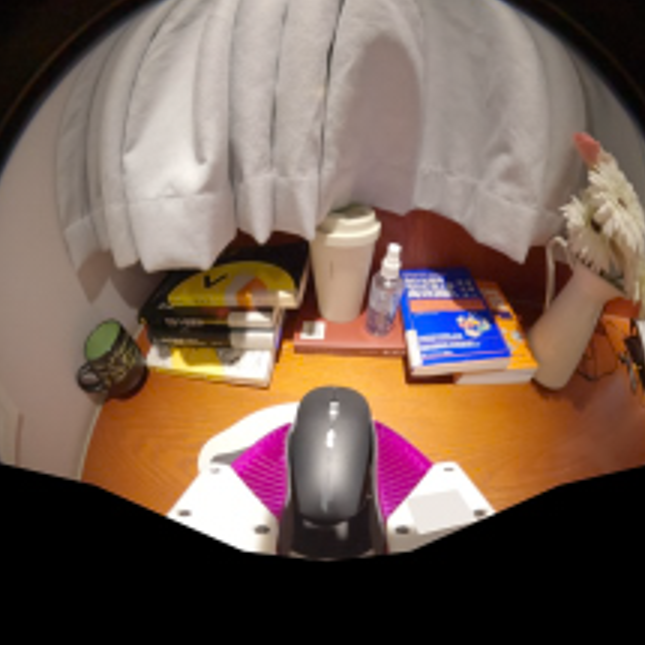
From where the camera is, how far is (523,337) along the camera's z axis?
0.341 metres

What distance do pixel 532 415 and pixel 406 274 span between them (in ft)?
1.074

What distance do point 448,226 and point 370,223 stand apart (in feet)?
0.628

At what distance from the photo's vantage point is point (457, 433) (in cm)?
28.2

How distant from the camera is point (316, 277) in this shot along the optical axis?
0.352m

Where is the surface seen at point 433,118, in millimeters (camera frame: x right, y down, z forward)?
(153, -286, 255)

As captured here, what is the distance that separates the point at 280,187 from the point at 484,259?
401mm

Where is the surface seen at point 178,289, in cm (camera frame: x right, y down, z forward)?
(-22.6, -5.2, 36.6)

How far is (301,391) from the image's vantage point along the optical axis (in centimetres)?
33.9

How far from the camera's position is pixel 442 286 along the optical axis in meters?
0.409

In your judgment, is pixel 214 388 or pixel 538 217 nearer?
pixel 538 217

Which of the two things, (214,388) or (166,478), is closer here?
(166,478)

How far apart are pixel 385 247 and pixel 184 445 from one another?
1.414ft

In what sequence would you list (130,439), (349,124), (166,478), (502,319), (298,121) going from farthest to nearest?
1. (502,319)
2. (130,439)
3. (166,478)
4. (349,124)
5. (298,121)

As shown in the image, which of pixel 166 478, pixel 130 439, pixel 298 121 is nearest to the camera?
pixel 298 121

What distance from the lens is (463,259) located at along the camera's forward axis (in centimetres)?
42.6

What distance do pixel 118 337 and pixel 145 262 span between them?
0.163m

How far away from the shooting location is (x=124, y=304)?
0.376m

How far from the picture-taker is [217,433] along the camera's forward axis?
0.293 metres

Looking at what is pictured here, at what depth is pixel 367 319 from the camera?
1.228ft

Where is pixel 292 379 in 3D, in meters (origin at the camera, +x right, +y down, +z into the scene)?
(-0.041, 0.078, 0.353)

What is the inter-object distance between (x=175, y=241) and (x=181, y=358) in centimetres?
21.8

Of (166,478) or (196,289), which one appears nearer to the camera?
(166,478)
